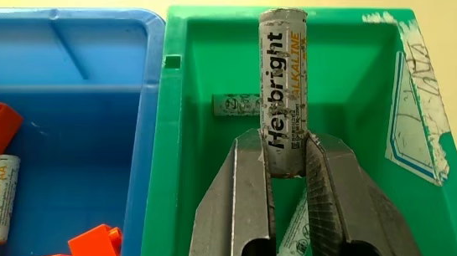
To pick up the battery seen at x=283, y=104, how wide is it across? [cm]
1.3 centimeters
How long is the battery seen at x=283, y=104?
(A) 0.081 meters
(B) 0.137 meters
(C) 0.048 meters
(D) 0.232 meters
(C) 0.048 meters
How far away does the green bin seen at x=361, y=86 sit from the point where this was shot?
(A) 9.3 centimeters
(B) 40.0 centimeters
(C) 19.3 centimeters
(C) 19.3 centimeters
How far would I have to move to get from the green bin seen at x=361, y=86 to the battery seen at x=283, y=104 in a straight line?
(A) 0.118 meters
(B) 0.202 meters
(A) 0.118 meters
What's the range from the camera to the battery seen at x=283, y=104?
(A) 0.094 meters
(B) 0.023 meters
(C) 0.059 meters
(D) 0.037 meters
(A) 0.094 meters
